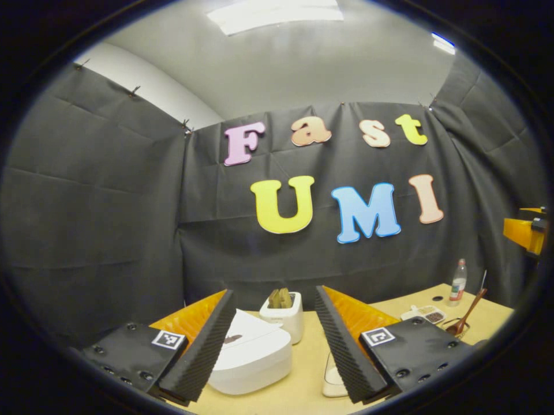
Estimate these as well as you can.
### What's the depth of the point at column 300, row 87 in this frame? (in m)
Maybe 2.144 m.

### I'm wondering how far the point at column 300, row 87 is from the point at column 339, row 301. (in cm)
I get 291.2 cm.

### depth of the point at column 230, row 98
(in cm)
About 242.2 cm.

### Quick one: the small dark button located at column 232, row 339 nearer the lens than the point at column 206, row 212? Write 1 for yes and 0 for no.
1

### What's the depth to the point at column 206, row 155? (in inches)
I'd estimate 47.5 in.

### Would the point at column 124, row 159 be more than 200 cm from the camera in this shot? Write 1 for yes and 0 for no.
0

